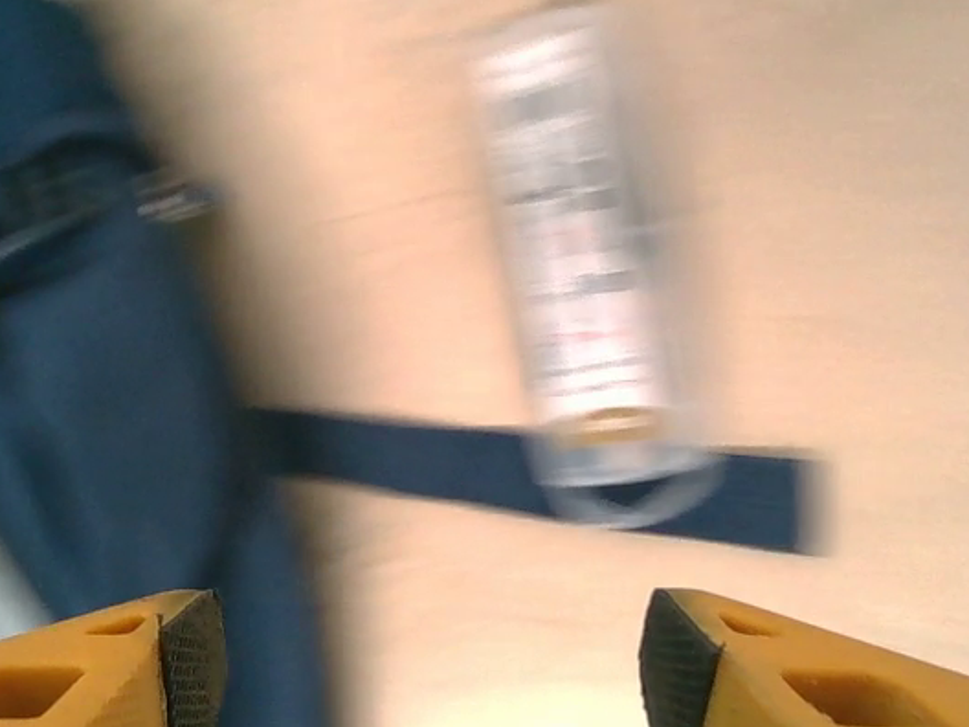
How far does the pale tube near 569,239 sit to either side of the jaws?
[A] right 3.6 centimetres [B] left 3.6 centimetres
A
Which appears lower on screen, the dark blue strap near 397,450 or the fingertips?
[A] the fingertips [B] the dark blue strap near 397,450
A
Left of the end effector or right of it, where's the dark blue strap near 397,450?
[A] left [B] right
A
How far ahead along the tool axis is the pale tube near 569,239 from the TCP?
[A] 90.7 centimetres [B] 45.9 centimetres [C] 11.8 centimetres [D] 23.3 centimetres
C
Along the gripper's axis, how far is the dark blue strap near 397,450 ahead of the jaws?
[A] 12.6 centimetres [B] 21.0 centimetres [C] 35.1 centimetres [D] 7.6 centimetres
A
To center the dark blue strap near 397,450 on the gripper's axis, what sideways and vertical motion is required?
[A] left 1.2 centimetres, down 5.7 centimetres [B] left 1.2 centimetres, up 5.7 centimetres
A
